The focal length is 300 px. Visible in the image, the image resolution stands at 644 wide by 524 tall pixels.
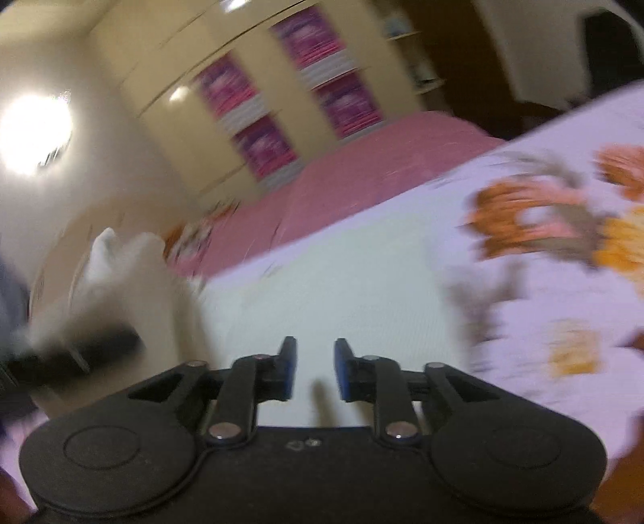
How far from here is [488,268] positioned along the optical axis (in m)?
0.193

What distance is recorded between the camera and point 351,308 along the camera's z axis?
9.29 inches

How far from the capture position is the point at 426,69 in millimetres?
2121

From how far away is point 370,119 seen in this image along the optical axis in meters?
2.075

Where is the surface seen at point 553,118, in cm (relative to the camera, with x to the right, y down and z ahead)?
(222.5, -148.2, 187.6)

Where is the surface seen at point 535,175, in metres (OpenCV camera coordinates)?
(0.214, -0.098, 0.225)

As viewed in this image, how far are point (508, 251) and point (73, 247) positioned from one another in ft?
5.694

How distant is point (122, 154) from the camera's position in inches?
68.30

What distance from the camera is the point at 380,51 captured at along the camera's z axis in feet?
5.671

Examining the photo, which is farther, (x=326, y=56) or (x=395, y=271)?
(x=326, y=56)

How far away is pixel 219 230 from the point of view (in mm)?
1828

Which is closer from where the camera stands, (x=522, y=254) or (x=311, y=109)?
(x=522, y=254)

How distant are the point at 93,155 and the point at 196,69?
3.314 feet

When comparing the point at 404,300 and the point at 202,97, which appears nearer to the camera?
the point at 404,300

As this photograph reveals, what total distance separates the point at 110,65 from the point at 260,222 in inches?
85.72

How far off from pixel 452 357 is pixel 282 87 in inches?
90.58

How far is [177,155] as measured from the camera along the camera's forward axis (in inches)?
87.59
